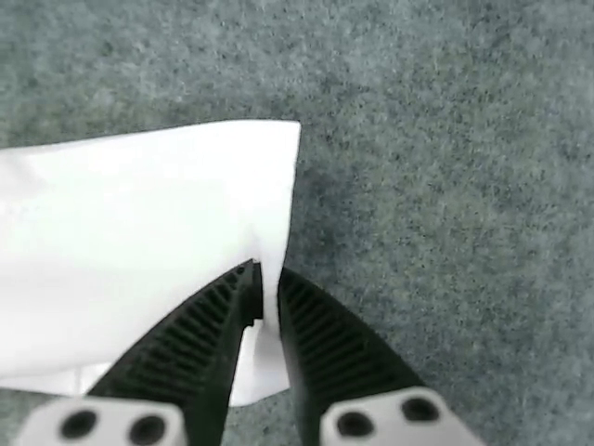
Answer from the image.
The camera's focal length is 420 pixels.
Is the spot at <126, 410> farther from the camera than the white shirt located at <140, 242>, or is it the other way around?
the white shirt located at <140, 242>
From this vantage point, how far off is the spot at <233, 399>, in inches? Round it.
roughly 6 in
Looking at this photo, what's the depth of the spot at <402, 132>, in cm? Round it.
roughly 15 cm
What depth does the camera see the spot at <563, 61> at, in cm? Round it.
roughly 16 cm
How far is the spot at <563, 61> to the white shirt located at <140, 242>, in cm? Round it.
roughly 16 cm
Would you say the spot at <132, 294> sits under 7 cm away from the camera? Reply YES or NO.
NO
